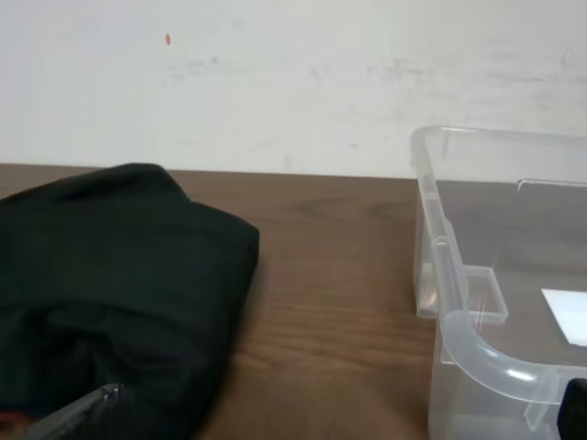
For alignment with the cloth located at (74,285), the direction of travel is left.
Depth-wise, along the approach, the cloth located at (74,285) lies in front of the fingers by 0.157 m.
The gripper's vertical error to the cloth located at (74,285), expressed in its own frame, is 0.065 m down.
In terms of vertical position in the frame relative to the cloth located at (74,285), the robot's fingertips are further down.
